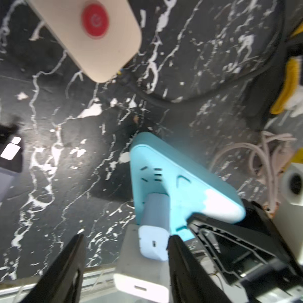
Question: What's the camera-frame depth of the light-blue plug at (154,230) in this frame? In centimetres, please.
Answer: 14.6 centimetres.

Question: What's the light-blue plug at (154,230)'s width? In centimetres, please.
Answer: 2.5 centimetres.

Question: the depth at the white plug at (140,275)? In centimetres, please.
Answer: 15.6 centimetres.

